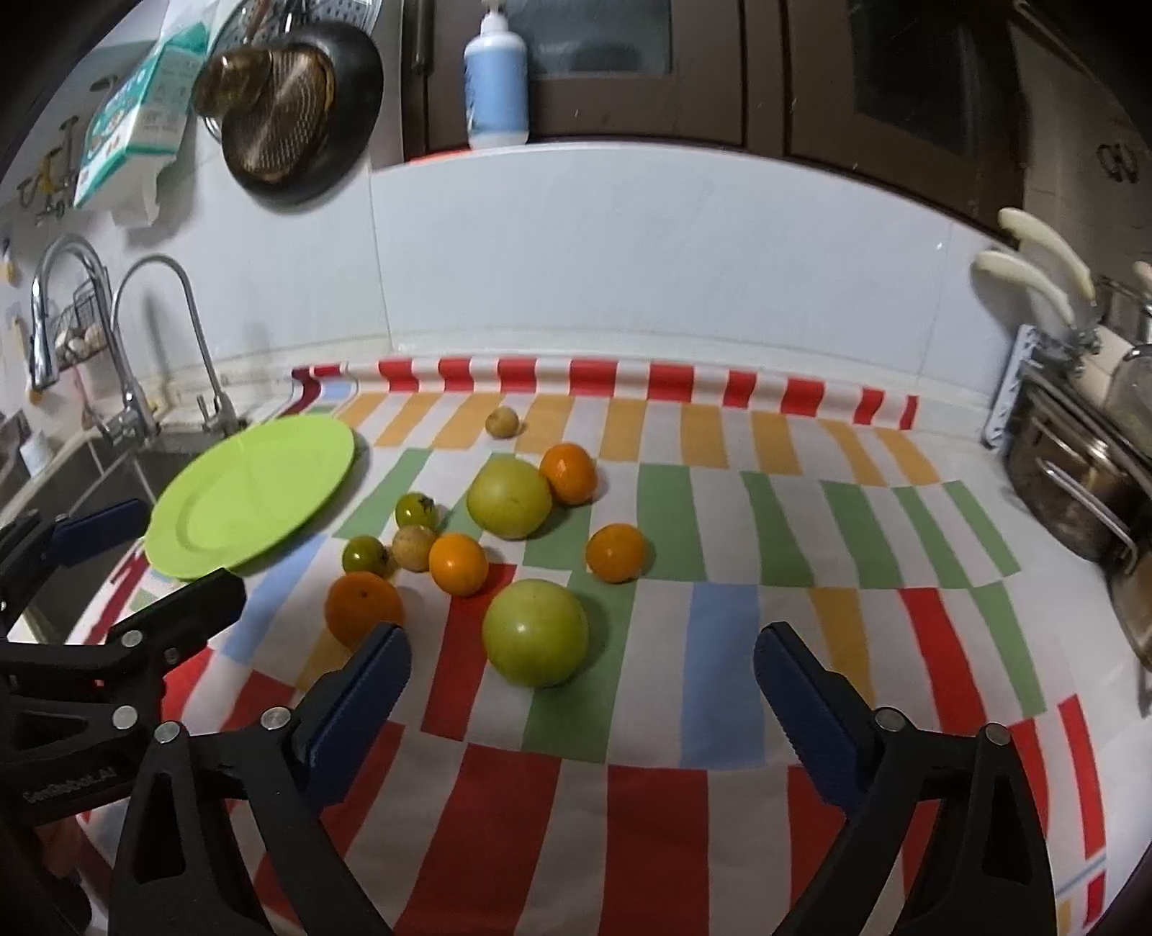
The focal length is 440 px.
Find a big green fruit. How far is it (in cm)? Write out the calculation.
Location: (537, 632)
Opposite edges: (481, 634), (590, 634)
Apparent size = 590 - 481 = 109 px
Real size ≈ 4.8 cm
Distance = focal length * real size / apparent size = 440 * 4.8 / 109 = 19.4 cm
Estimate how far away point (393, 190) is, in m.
0.33
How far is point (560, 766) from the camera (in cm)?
16.2
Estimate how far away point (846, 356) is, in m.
0.38
